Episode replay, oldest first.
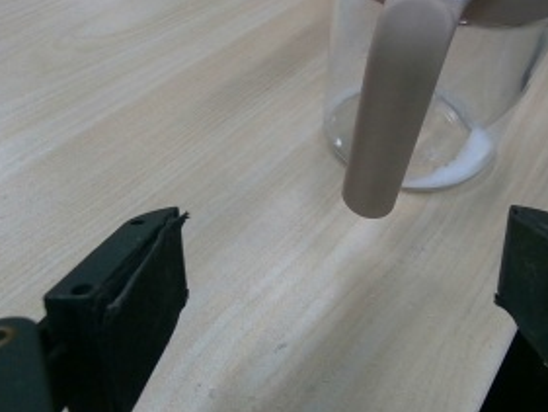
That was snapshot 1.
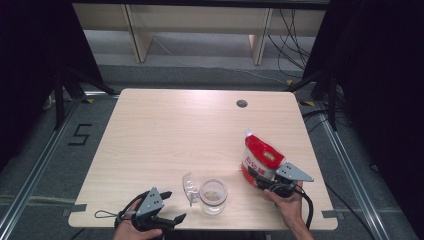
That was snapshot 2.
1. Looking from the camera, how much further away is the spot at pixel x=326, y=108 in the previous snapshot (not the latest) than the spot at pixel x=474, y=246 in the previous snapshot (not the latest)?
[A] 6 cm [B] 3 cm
[B] 3 cm
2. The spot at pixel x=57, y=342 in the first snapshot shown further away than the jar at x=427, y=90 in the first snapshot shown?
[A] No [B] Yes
[A] No
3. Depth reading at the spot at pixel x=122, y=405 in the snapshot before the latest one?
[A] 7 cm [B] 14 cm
[A] 7 cm
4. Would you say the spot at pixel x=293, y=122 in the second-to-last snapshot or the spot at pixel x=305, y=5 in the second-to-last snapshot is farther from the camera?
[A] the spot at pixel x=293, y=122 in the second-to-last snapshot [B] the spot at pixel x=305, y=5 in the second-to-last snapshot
[B] the spot at pixel x=305, y=5 in the second-to-last snapshot
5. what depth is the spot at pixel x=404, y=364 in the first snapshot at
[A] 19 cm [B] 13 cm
[B] 13 cm
